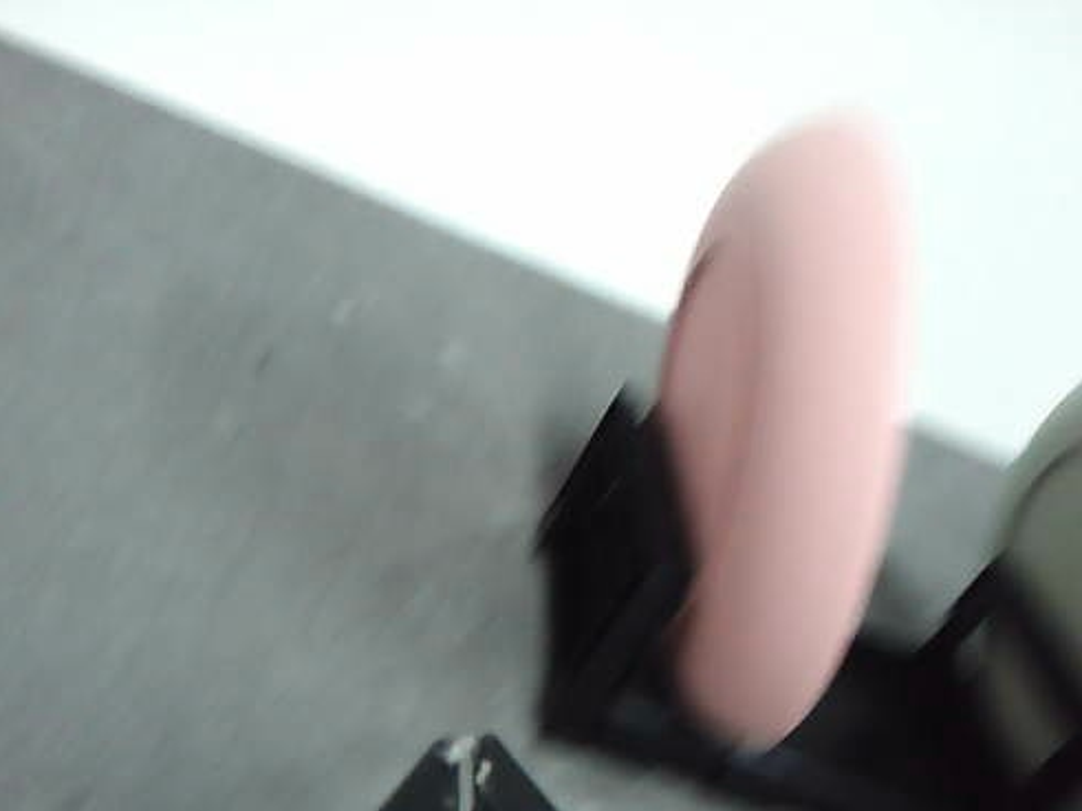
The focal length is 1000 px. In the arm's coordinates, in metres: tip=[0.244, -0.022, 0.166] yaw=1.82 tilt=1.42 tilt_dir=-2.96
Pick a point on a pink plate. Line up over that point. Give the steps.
Pink plate: pixel (781, 428)
Where the gripper would land: below the image
Gap right in the image ≈ 0.085 m
Gap up in the image ≈ 0.151 m
Image right, in the arm's axes = (cos(yaw), sin(yaw)) = (cos(1.82), sin(1.82)) = (-0.247, 0.969)
Image up, in the arm's axes = (-sin(yaw), cos(yaw)) = (-0.969, -0.247)
Move = gap right · image right + gap up · image up = 0.085 · (-0.247, 0.969) + 0.151 · (-0.969, -0.247) = (-0.167, 0.045) m
Target = tip + move = (0.244, -0.022) + (-0.167, 0.045) = (0.077, 0.023) m
Distance to move = √((-0.167)² + 0.045²) = 0.173 m
Lined up already (within 0.02 m)? 0.173 ≥ 0.02, so no
